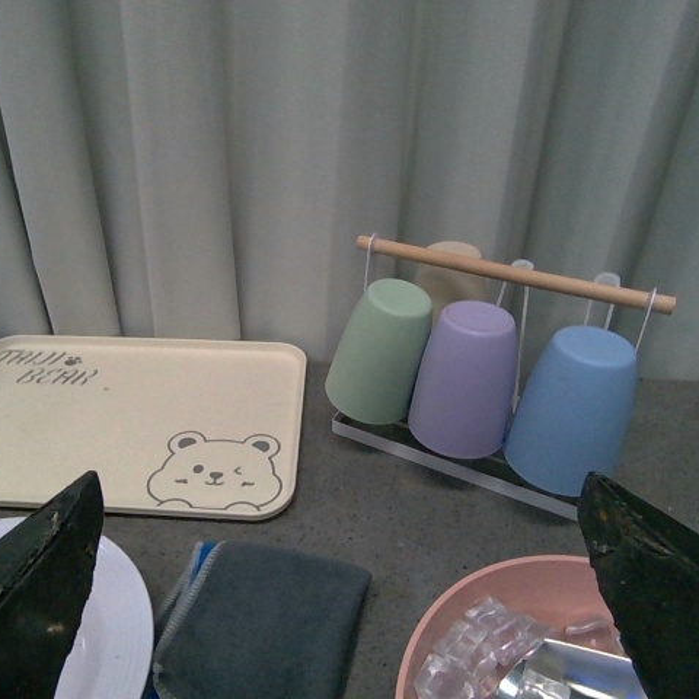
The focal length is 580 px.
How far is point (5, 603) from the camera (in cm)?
6.9
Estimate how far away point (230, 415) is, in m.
0.586
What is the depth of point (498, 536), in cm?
45.2
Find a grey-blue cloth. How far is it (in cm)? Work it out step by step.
Position in the image: (259, 622)
Endpoints: (165, 610), (351, 652)
Span in pixels = sqrt((351 - 165)**2 + (652 - 610)**2) = 191 px
True span ~ 12.7 cm
Distance from the camera = focal length * true span / span in pixels = 580 * 12.7 / 191 = 38.6 cm
